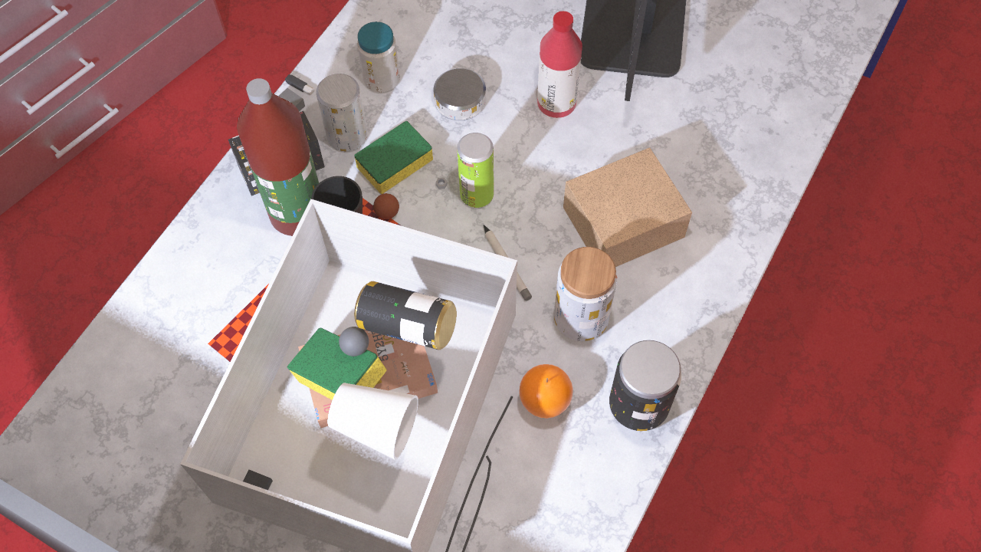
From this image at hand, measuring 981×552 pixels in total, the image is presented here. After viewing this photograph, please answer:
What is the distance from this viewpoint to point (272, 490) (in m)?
1.476

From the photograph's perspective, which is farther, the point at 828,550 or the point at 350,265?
the point at 828,550

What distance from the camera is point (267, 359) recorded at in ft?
4.923

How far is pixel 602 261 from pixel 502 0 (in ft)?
2.065

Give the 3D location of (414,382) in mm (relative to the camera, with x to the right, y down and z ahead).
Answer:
(-107, 149, 1516)

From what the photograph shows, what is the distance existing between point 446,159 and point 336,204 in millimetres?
204

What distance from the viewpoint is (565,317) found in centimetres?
152.5

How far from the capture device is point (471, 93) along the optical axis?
174.6cm

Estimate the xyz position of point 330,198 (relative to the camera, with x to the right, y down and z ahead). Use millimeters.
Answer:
(-238, -115, 1617)

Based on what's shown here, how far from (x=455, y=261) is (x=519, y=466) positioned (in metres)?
0.296

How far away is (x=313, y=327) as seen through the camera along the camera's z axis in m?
1.590

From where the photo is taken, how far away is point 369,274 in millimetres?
1630

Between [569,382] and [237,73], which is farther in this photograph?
[237,73]

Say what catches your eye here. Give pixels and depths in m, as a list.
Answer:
- bottle (559, 67): 1.652 m
- can (405, 315): 1.398 m

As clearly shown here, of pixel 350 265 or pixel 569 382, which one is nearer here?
pixel 569 382

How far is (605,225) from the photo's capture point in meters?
1.583

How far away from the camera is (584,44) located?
182.3 cm

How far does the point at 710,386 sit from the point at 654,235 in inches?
27.43
